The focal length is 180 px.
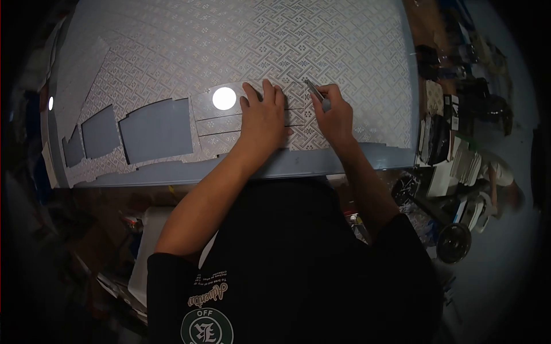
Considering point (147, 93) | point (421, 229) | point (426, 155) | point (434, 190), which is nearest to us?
point (147, 93)

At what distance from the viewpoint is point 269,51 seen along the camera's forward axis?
345 mm

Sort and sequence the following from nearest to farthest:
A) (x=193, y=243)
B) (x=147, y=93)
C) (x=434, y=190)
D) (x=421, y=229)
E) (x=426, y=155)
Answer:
(x=193, y=243)
(x=147, y=93)
(x=426, y=155)
(x=434, y=190)
(x=421, y=229)

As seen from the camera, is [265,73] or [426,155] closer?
[265,73]

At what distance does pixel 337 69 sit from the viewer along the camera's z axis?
36.7 cm

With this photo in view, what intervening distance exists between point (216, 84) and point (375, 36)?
1.501ft

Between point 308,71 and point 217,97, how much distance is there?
1.341 meters

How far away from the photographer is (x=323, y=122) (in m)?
0.350

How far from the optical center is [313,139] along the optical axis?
16.76 inches

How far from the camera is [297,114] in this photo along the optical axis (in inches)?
15.82

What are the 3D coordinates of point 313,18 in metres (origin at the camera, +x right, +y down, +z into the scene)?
(0.096, -0.381, 0.314)

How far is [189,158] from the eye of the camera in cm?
41.7

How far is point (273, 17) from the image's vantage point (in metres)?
0.311

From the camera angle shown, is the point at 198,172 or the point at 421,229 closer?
the point at 198,172

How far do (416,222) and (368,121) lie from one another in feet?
7.238

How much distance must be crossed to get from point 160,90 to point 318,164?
46.5 centimetres

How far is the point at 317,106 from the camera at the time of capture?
35.2 centimetres

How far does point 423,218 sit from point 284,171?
7.894 ft

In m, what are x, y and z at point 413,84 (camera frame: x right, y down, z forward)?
(0.431, -0.268, 0.378)

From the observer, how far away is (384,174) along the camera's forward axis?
4.963 ft

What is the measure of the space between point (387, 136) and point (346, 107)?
0.220 meters

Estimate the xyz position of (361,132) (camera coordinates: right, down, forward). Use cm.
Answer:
(23.0, -10.0, 42.9)

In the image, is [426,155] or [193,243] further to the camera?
[426,155]
